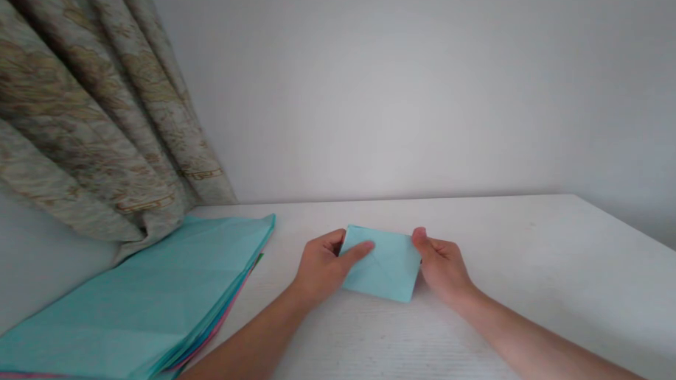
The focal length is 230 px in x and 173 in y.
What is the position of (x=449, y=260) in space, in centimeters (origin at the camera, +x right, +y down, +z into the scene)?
(13.4, 11.0, 26.8)

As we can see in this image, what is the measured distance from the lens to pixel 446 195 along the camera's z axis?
20.45 inches

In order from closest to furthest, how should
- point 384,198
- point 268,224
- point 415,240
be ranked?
point 415,240 < point 268,224 < point 384,198

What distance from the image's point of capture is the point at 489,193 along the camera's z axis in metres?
0.509

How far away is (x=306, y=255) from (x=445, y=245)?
17.6cm

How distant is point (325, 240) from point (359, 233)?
0.150ft

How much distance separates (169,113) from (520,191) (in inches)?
28.77

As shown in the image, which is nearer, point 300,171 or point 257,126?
point 300,171

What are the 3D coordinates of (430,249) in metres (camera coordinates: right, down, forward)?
(0.115, 0.096, 0.279)

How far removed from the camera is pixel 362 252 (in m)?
0.299

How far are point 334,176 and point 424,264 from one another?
0.371 m

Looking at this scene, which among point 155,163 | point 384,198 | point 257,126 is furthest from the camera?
point 257,126

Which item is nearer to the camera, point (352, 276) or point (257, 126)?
point (352, 276)

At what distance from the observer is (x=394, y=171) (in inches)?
21.55

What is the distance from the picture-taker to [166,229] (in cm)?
46.4

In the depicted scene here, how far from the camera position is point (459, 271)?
0.875 ft

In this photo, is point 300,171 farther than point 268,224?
Yes

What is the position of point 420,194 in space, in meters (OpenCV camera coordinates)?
(0.198, 0.014, 0.531)

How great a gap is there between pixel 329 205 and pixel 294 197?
92 millimetres

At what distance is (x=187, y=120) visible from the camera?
16.36 inches

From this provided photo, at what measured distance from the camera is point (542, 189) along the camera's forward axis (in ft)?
1.610

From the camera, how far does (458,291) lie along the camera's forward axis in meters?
0.258

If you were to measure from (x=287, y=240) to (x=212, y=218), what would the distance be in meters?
0.192
